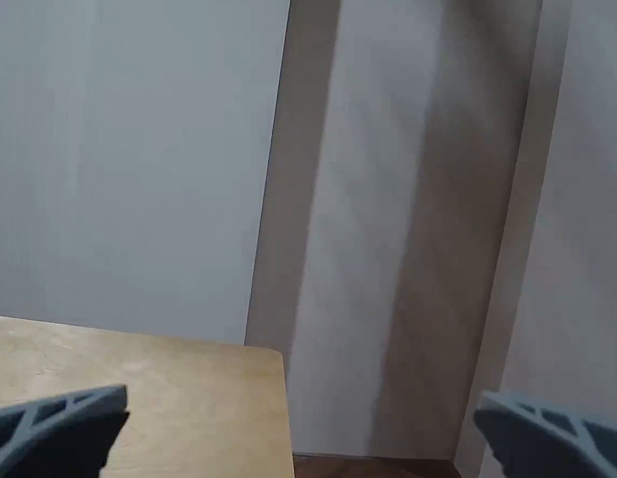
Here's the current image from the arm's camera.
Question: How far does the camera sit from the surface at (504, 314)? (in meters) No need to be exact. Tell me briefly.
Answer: From the lens, the surface at (504, 314) is about 1.60 m away.

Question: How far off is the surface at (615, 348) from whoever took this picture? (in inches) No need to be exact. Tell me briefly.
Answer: In camera coordinates, the surface at (615, 348) has a depth of 63 in.

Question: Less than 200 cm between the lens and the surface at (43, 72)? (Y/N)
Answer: Y

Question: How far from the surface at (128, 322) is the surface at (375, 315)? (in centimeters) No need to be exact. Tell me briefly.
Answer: The straight-line distance between the surface at (375, 315) and the surface at (128, 322) is 76 cm.

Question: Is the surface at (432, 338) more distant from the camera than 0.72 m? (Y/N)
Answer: Y

